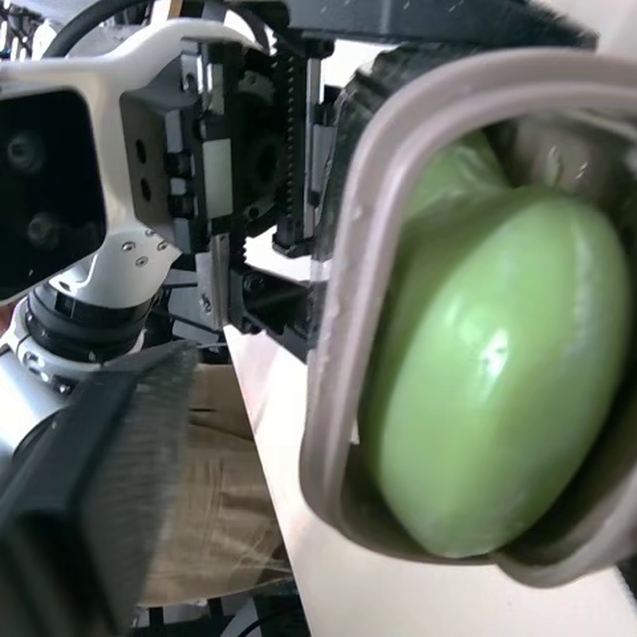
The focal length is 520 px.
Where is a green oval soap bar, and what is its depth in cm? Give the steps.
Pixel: (503, 337)
Opposite edges: (375, 343), (610, 402)
Apparent size = √((610 - 375)² + (402 - 343)²) = 242 px
Real size ≈ 2.6 cm
Distance from the camera = focal length · real size / apparent size = 520 · 2.6 / 242 = 5.6 cm
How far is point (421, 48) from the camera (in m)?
0.08
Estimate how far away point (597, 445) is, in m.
0.06
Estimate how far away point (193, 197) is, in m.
0.13
